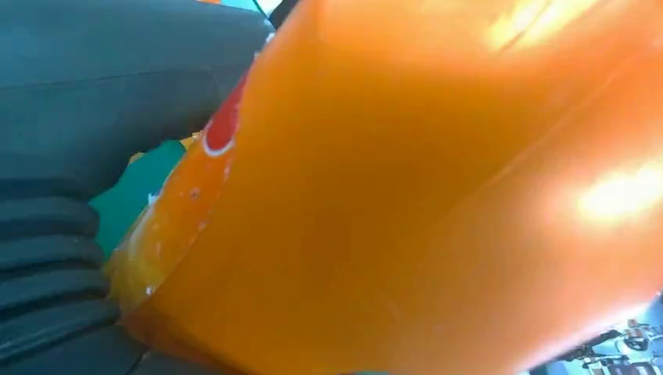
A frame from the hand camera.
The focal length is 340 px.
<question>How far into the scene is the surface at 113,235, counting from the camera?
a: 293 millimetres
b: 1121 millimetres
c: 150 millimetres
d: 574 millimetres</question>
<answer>a</answer>
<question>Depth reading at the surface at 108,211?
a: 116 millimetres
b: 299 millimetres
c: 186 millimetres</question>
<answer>b</answer>
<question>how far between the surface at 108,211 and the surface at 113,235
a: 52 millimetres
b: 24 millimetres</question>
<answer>b</answer>
